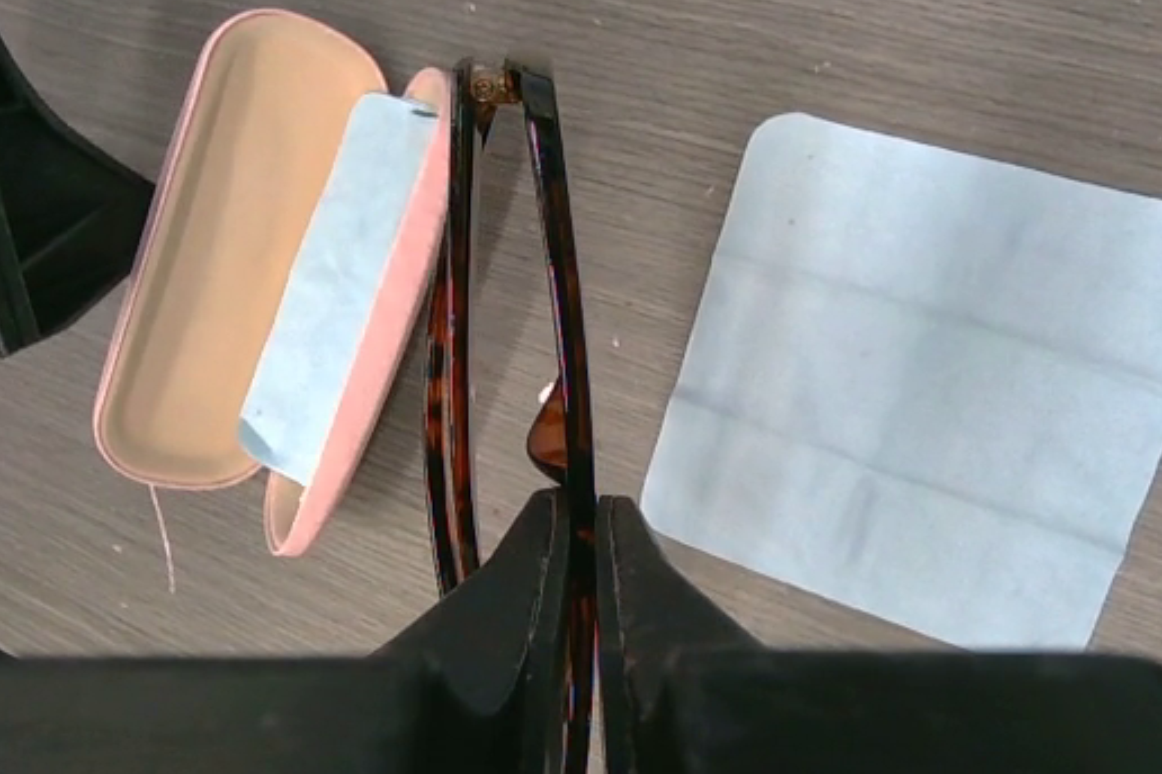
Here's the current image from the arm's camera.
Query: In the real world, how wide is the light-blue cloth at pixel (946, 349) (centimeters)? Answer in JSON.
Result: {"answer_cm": 13.5}
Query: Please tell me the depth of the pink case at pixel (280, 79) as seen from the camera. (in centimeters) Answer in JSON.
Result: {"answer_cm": 27.5}
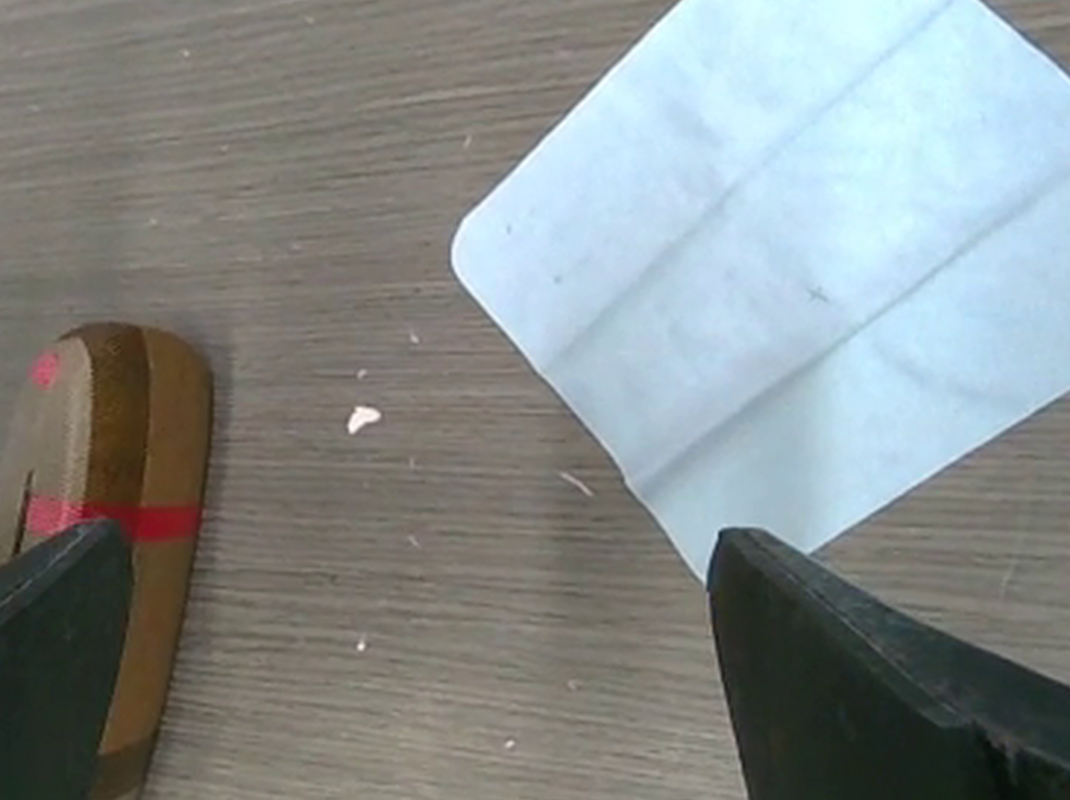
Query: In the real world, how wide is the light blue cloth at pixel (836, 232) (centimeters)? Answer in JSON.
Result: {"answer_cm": 13.4}
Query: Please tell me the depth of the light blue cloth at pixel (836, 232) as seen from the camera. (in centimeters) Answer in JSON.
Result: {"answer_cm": 27.5}
